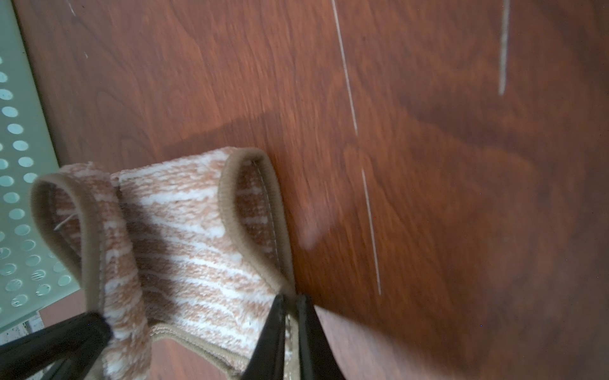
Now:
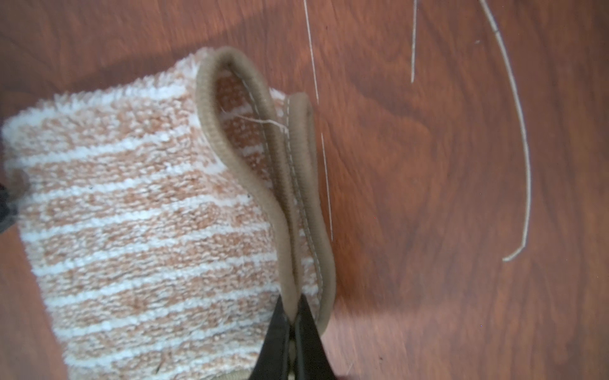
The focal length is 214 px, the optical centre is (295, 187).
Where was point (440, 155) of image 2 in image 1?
[547, 197]
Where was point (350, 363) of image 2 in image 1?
out of view
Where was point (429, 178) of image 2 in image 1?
[524, 230]
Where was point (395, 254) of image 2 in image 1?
[463, 323]
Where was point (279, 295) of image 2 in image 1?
moved
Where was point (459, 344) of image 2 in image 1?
out of view
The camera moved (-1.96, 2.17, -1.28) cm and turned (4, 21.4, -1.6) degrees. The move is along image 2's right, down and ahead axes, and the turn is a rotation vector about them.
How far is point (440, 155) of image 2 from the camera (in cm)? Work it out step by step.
In image 1: (547, 197)
Lens distortion: small
Without the rotation = (547, 197) rotated by (-4, -21.4, 1.6) degrees = (410, 212)
Shift in y = 212 - 155 = 57 px
Pixels from centre = 212 - 187 = 25 px
Depth = (focal length * move down - pixels from centre * move ahead) / shift = (214 * 2.17 - 25 * (-1.28)) / 57 = (464.38 - (-32)) / 57 = 496.38 / 57 = 8.7 cm
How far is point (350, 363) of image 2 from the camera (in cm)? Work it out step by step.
In image 1: out of view, so can't triangulate
Estimated depth ≈ 10.8 cm
